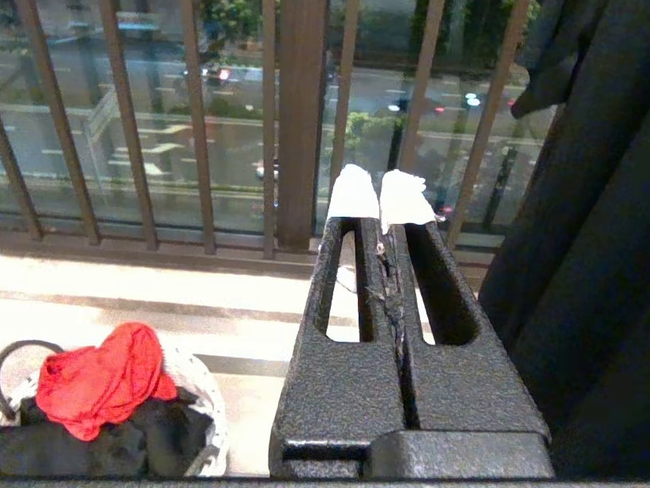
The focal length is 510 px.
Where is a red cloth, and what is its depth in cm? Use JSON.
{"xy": [97, 380], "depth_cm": 83.4}
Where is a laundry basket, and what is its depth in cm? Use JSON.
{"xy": [185, 368], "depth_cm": 90.1}
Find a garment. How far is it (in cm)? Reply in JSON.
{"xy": [146, 447], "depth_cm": 79.9}
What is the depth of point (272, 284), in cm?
113.7
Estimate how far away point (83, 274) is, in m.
1.132
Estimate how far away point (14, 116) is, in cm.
101.2
